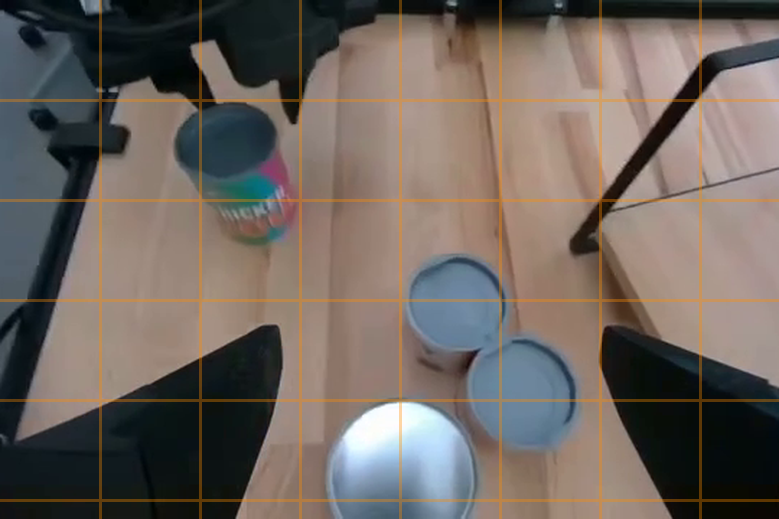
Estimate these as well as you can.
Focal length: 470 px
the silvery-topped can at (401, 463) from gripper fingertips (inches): 5
